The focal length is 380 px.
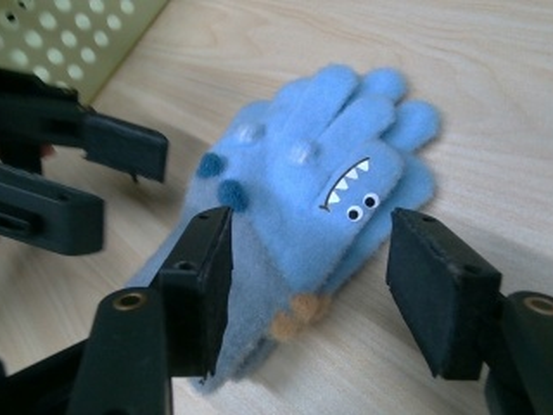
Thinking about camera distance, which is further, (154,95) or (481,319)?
(154,95)

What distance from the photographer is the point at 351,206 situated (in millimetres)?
134

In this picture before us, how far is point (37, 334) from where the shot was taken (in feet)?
0.69

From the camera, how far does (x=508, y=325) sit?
0.208 feet

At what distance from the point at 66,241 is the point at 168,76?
159 mm

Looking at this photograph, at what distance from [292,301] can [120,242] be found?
12.0 centimetres

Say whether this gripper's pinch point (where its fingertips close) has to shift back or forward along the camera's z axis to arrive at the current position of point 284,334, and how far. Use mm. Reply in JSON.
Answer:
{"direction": "forward", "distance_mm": 19}

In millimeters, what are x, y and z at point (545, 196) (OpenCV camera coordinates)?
(89, -4, 123)

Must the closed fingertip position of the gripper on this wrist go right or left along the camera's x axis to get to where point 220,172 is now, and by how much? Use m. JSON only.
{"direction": "left", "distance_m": 0.030}

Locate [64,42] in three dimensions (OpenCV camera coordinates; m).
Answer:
(-0.142, -0.111, 0.248)

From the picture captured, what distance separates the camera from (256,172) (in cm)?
15.0

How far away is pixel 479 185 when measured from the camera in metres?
0.13

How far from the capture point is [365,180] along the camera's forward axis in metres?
0.13

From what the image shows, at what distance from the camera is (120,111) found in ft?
0.85

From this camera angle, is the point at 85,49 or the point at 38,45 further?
the point at 85,49

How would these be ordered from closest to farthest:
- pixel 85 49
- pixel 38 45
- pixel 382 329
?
pixel 382 329 < pixel 38 45 < pixel 85 49

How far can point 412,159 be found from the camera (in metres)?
0.14

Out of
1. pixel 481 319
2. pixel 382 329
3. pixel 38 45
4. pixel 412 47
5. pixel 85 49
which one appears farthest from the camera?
pixel 85 49

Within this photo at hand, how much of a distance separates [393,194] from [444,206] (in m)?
0.02

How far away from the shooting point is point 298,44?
205 mm

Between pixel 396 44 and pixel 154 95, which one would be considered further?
pixel 154 95

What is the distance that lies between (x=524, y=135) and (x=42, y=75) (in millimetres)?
277

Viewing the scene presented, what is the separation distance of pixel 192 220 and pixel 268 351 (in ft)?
0.24

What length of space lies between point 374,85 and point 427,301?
0.358 ft

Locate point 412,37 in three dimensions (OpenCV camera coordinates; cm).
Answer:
(6.2, -7.8, 17.2)

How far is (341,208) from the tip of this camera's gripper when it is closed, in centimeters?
2.8

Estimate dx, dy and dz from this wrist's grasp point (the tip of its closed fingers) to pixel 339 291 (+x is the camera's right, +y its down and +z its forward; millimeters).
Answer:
(16, 25, 30)
